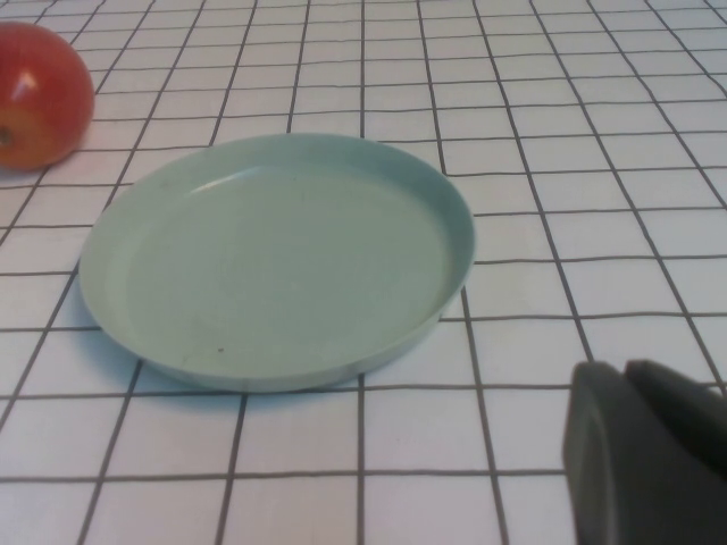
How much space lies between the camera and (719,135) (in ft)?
1.432

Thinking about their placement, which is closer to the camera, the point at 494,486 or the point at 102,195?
the point at 494,486

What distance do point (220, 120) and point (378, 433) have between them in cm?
30.0

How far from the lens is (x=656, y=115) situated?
0.462 metres

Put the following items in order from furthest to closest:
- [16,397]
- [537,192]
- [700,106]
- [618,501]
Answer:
[700,106]
[537,192]
[16,397]
[618,501]

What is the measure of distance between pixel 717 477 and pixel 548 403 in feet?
0.671

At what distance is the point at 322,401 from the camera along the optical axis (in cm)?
28.6

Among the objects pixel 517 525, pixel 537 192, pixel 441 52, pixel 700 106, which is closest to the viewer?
pixel 517 525

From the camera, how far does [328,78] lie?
21.14 inches

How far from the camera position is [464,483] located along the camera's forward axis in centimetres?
25.3

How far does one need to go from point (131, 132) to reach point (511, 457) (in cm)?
35.6

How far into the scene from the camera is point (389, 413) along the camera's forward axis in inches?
10.99

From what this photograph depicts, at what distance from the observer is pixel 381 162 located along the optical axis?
0.393 meters

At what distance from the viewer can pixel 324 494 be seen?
0.828 feet

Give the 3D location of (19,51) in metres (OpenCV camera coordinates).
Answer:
(-0.198, -0.137, 0.404)

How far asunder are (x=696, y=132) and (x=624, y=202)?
101 millimetres

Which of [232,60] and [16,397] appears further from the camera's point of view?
[232,60]

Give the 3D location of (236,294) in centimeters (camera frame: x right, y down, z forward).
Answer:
(-6.0, 0.4, 33.4)

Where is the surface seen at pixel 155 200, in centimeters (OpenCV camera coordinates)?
(-11.3, -4.8, 38.0)

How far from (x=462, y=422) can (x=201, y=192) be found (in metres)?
0.208

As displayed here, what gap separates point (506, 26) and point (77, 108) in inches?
14.26

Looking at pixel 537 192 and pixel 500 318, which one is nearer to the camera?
pixel 500 318

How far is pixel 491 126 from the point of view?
1.516 feet
